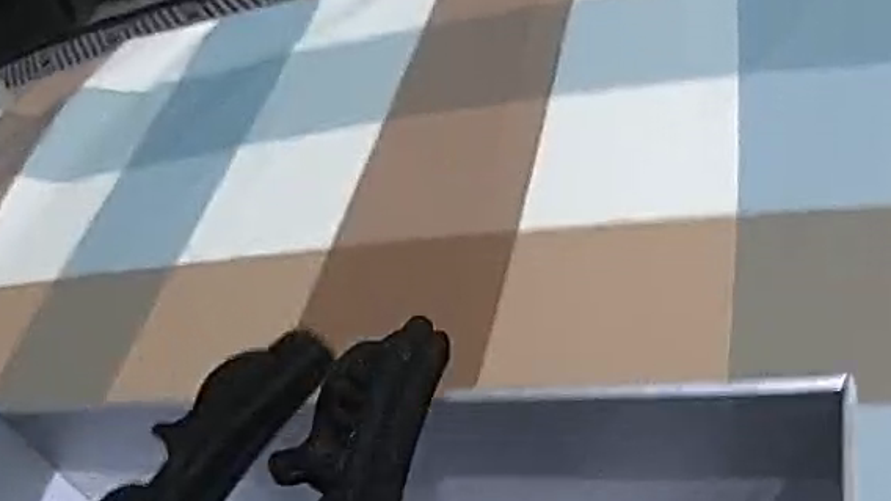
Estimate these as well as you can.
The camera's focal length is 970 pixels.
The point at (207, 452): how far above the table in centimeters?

8.4

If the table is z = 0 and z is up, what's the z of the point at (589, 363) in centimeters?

0.0

